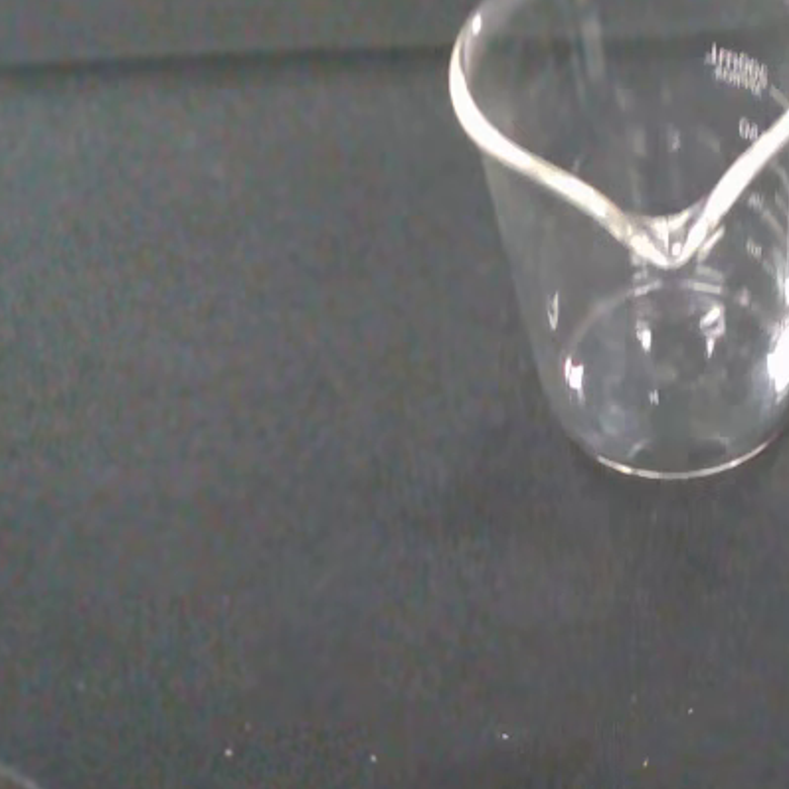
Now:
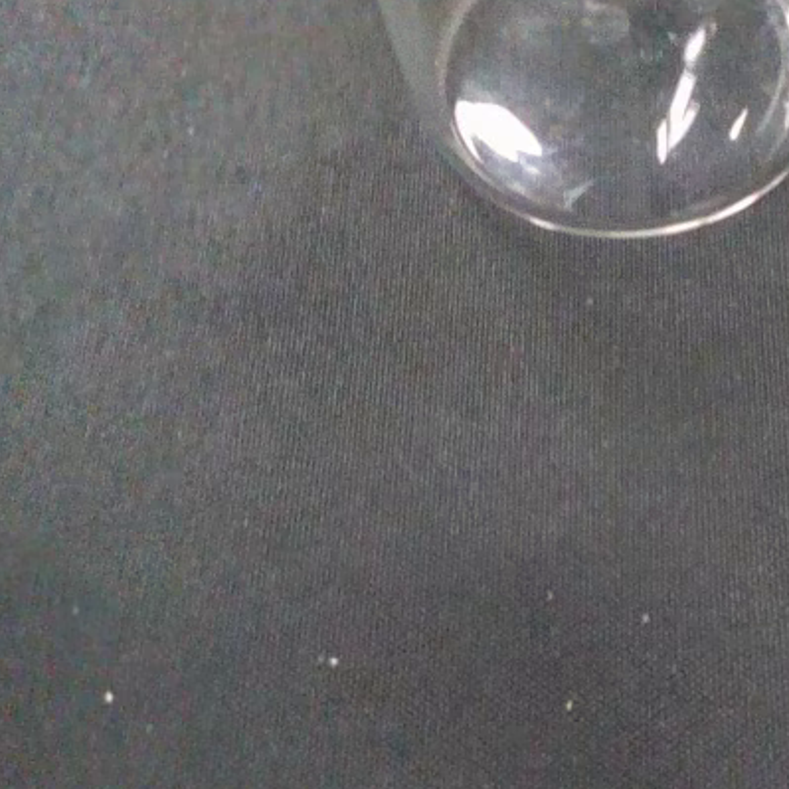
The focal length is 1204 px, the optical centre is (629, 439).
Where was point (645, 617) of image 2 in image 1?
[691, 711]
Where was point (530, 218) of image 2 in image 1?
[618, 467]
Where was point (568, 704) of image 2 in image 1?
[646, 763]
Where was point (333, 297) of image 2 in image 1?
[498, 517]
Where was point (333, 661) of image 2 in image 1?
[505, 738]
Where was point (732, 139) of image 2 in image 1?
[739, 421]
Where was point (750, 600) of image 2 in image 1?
[754, 700]
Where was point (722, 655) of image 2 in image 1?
[738, 733]
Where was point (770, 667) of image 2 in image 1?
[766, 740]
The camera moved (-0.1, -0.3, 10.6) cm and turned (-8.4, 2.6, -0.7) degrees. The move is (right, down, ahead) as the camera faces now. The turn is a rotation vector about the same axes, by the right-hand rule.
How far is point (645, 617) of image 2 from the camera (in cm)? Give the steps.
Match in image 1: (691, 711)
Lens distortion: small
With the camera's turn undone = (691, 711) rotated by (8.4, -2.6, 0.7) degrees = (633, 530)
Disparity in y = 530 - 617 = -87 px
Pixels from centre = 530 - 439 = 91 px
Depth = (focal length · move down - pixels from centre · move ahead) / disparity = (1204 · (-0.3) - 91 · 10.6) / (-87) = (-361.2 - 964.6) / (-87) = -1325.8 / (-87) = 15.2 cm
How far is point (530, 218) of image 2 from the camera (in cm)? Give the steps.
Match in image 1: (618, 467)
Lens distortion: small
With the camera's turn undone = (618, 467) rotated by (8.4, -2.6, 0.7) degrees = (564, 289)
Disparity in y = 289 - 218 = 71 px
Pixels from centre = 289 - 439 = -150 px
Depth = (focal length · move down - pixels from centre · move ahead) / disparity = (1204 · (-0.3) - (-150) · 10.6) / 71 = (-361.2 - (-1590)) / 71 = 1228.8 / 71 = 17.3 cm
